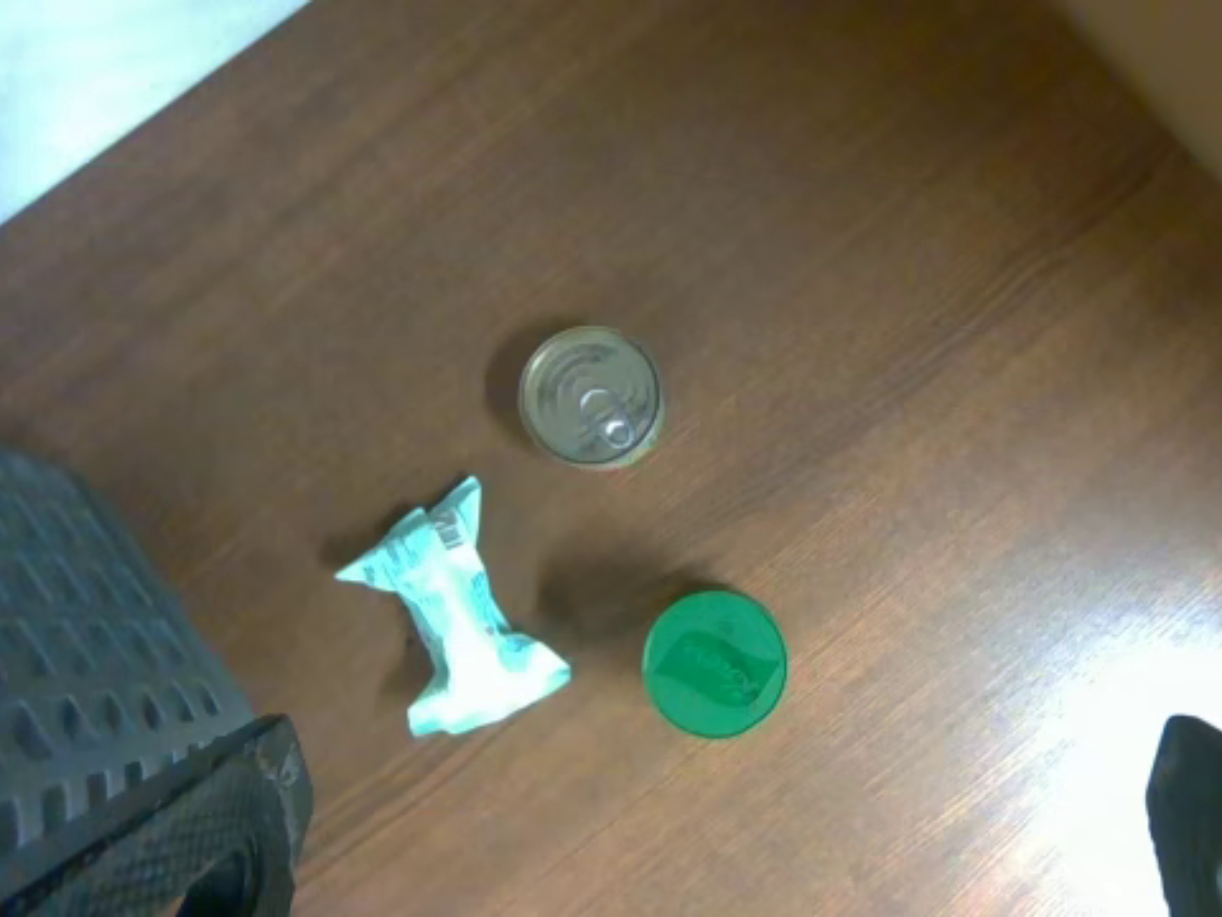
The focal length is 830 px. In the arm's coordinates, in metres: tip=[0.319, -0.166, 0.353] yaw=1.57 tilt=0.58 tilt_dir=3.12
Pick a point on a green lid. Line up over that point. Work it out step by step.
Green lid: pixel (716, 648)
Where the gripper would land: (727, 630)
Offset right in the picture ≈ -0.005 m
Offset up in the picture ≈ -0.008 m
Picture right, in the arm's axes = (cos(yaw), sin(yaw)) = (cos(1.57), sin(1.57)) = (0.001, 1.000)
Picture up, in the arm's axes = (-sin(yaw), cos(yaw)) = (-1.000, 0.001)
Move = offset right × picture right + offset up × picture up = -0.005 × (0.001, 1.000) + (-0.008) × (-1.000, 0.001) = (0.008, -0.005) m
New position = tip + move = (0.319, -0.166) + (0.008, -0.005) = (0.327, -0.171) m
Length of the move = √(0.008² + (-0.005)²) = 0.009 m
Lined up before the move (within 0.02 m)? 0.009 < 0.02, so yes
